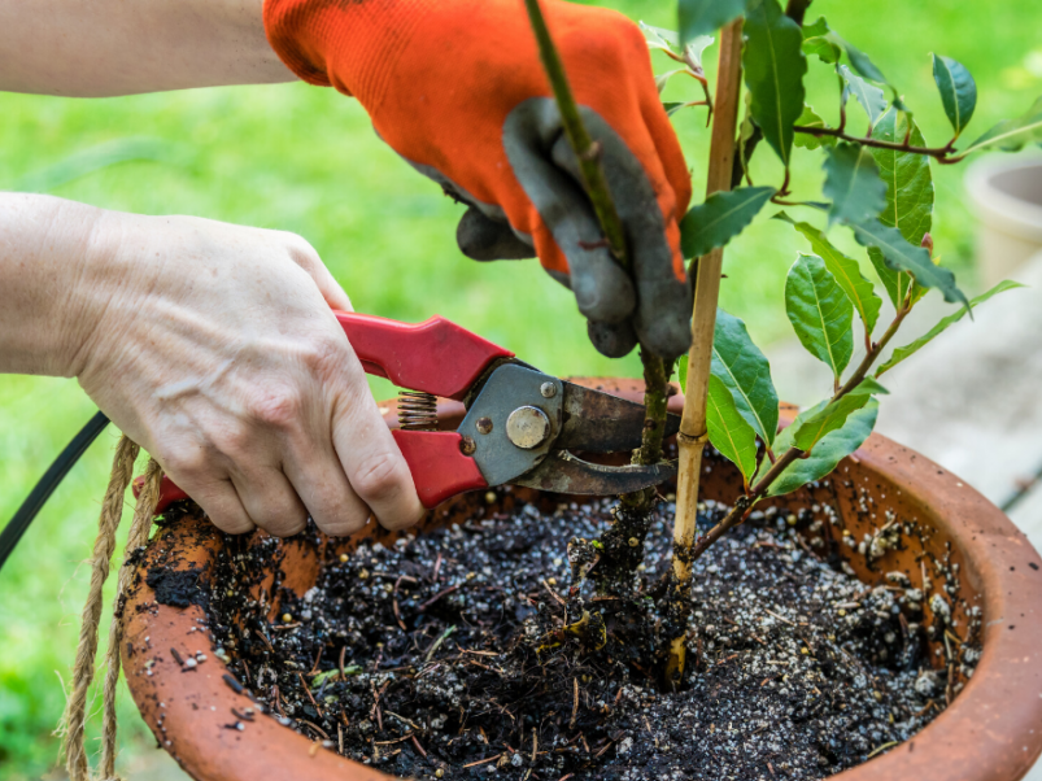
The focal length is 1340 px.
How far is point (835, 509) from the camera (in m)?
0.616
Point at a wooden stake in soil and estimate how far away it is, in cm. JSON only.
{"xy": [702, 336], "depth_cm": 47.7}
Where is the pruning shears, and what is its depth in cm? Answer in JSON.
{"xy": [495, 417], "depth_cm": 53.5}
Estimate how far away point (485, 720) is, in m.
0.534
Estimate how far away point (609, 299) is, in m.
0.435
